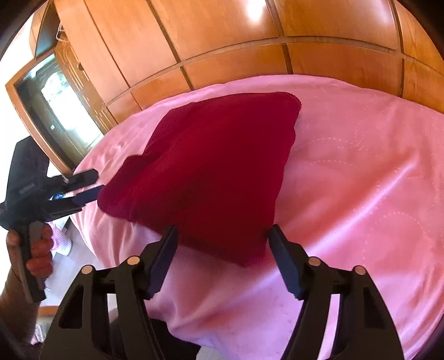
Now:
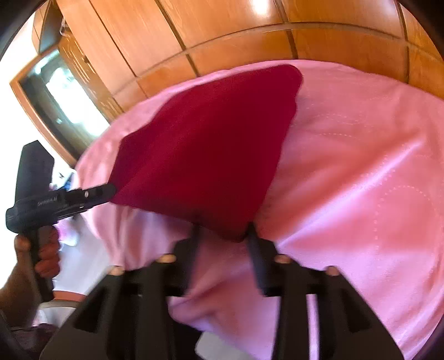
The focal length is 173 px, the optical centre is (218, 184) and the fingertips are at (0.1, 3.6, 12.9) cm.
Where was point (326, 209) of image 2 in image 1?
[320, 241]
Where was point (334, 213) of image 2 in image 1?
[326, 245]
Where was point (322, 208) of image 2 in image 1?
[316, 240]
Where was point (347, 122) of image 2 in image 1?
[341, 146]
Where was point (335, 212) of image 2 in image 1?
[328, 244]
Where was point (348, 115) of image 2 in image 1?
[343, 137]
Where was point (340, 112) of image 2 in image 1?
[336, 134]
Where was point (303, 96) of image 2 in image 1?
[299, 119]
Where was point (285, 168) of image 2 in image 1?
[282, 201]
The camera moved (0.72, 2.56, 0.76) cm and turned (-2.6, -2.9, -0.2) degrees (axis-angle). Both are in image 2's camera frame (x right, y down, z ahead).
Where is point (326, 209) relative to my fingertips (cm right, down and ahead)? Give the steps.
In image 1: (320, 241)
Lens distortion: too large to triangulate
Depth: about 12.9 cm
Right of the camera: about 9.4 cm
Down from the camera: about 2.2 cm
Offset = (right, down, depth) - fingertips = (9.4, 2.2, 12.9) - (0.1, 3.6, 12.9) = (9.3, -1.4, 0.0) cm
Between the fingers? no
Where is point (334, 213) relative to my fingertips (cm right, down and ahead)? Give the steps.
In image 1: (326, 245)
Lens distortion: too large to triangulate
Depth: about 12.9 cm
Right of the camera: about 10.4 cm
Down from the camera: about 2.6 cm
Offset = (right, down, depth) - fingertips = (10.4, 2.6, 12.9) - (0.1, 3.6, 12.9) = (10.3, -1.0, 0.0) cm
Between the fingers? no
